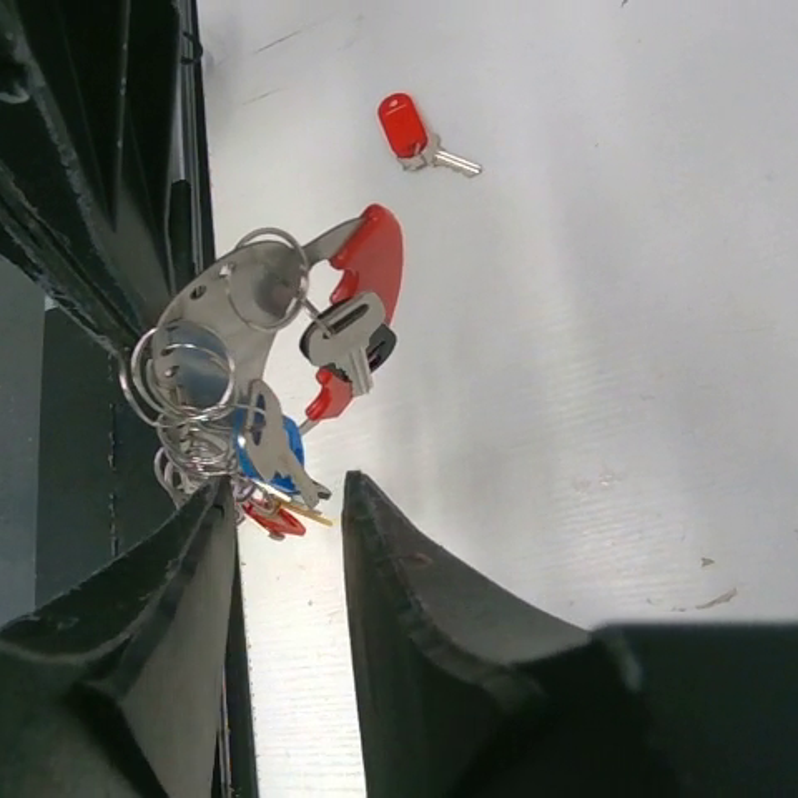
the red key at pixel (408, 133) fingertip range (m) = 0.34
